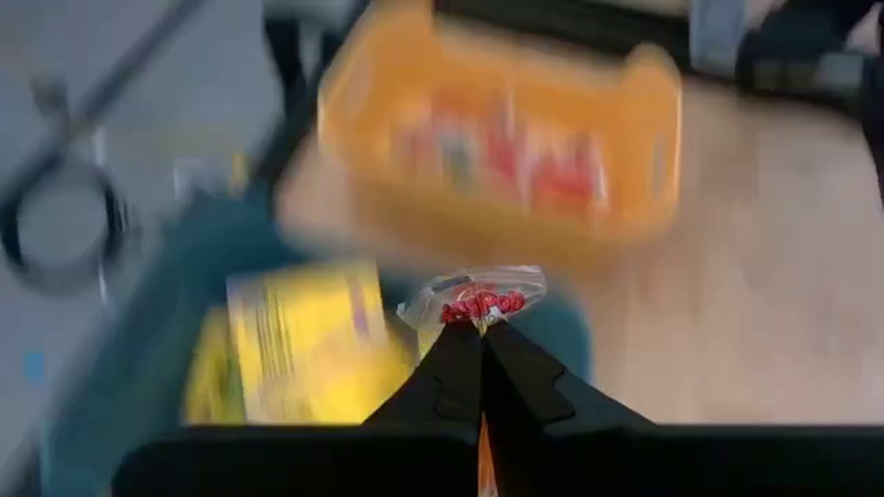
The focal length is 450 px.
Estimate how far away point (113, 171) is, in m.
1.266
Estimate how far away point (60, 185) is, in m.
1.204
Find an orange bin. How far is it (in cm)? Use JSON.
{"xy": [406, 60], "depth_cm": 32.9}
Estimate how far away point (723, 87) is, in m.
0.390
